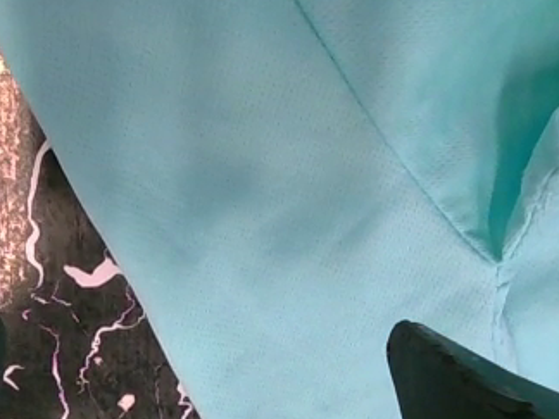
how far away is point (259, 335) from the camera in this shot
1. 0.408 metres
2. 0.206 metres
=> 2.
Find the distance between point (449, 166) and the camera.
1. 0.190 metres
2. 0.089 metres
=> 1.
How far is point (508, 130) from me, looking through this camera?
1. 0.114 metres
2. 0.502 metres
3. 0.306 metres
4. 0.187 metres
=> 4.
How far away does point (92, 106) sit from the point where this was shot?
1. 0.037 metres
2. 0.173 metres
3. 0.080 metres
=> 2.
